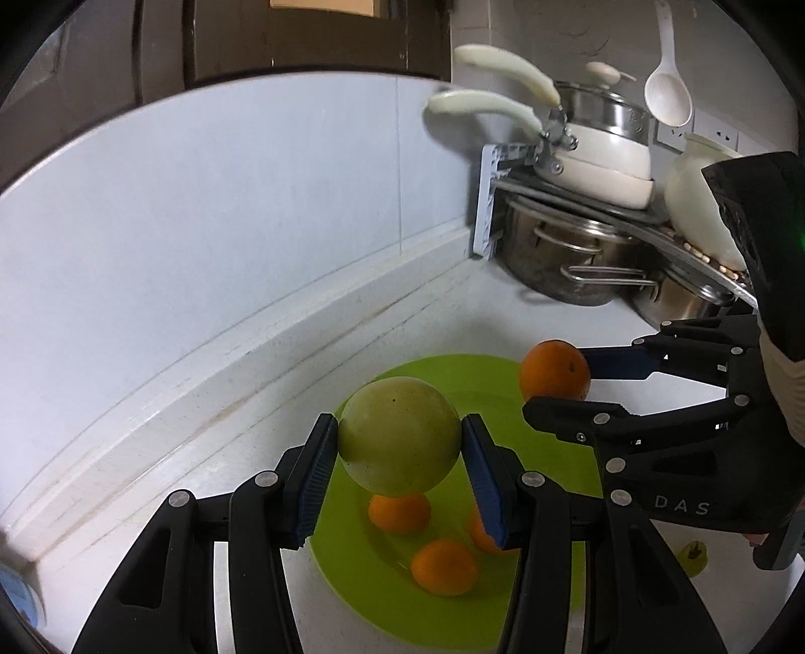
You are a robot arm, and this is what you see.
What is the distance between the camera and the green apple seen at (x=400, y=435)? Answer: I'd estimate 100 millimeters.
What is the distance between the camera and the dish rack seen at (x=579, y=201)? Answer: I'd estimate 275 millimeters.
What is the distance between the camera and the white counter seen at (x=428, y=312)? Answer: I'd estimate 340 millimeters.
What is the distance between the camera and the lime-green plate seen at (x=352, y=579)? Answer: I'd estimate 134 millimeters.
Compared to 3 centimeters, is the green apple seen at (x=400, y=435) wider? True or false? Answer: True.
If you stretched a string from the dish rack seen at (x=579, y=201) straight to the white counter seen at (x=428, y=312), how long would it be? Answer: Roughly 217 millimeters in a straight line.
